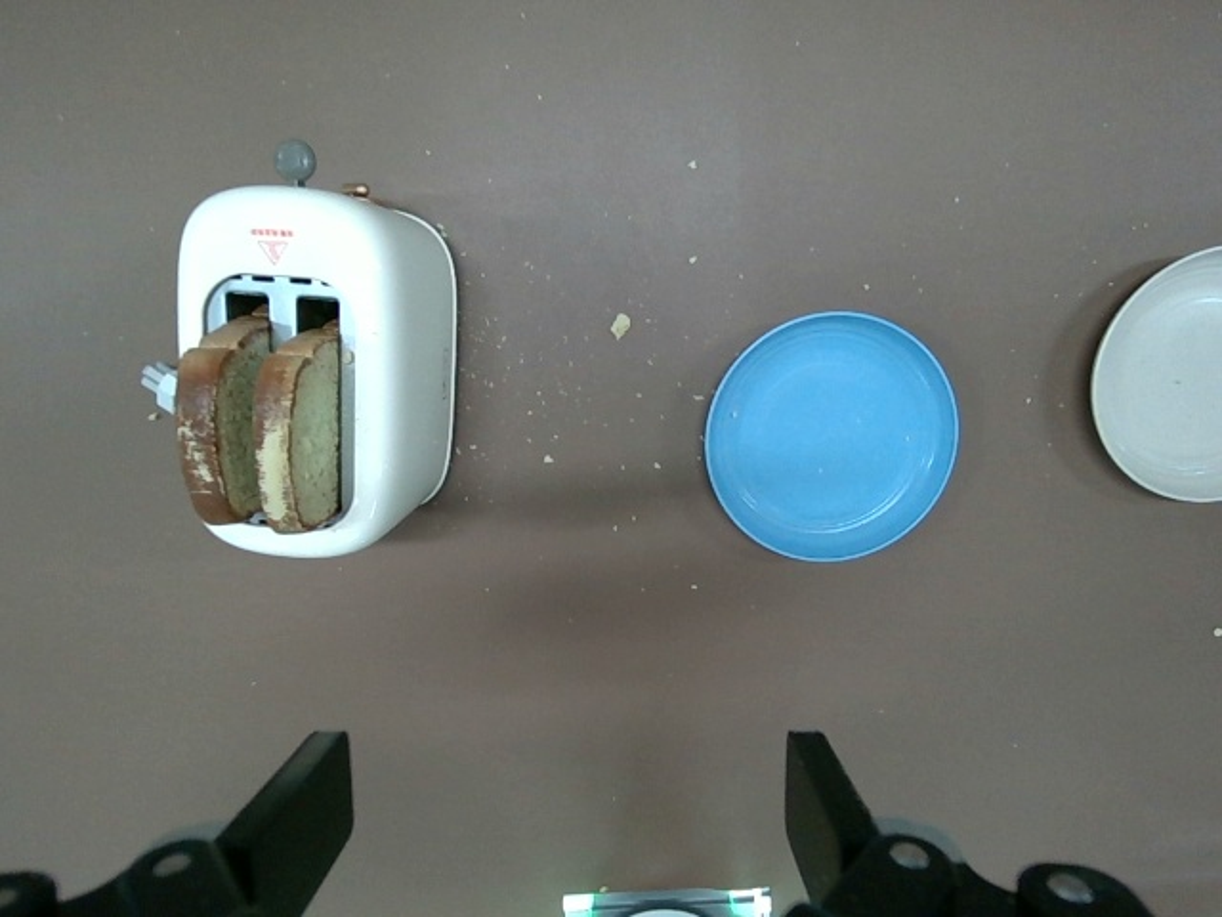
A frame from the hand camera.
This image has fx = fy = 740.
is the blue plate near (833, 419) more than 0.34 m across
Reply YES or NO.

NO

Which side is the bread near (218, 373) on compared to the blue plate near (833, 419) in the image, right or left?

Left

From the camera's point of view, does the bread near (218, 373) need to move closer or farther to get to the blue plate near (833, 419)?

Farther

